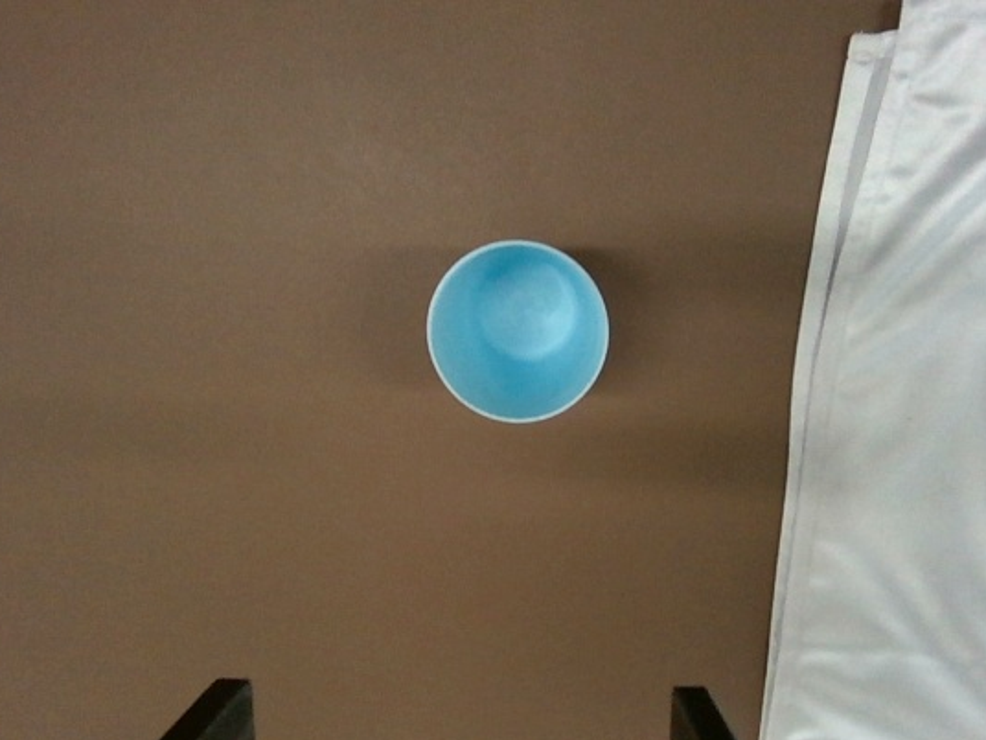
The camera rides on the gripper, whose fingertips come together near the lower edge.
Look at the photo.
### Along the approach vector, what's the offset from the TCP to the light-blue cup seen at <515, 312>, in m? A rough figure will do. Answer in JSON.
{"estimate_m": 0.22}

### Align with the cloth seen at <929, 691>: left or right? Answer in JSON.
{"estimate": "right"}

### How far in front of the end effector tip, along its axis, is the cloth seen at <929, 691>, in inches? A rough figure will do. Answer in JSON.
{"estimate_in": 10}

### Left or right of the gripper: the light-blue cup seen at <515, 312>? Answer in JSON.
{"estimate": "right"}

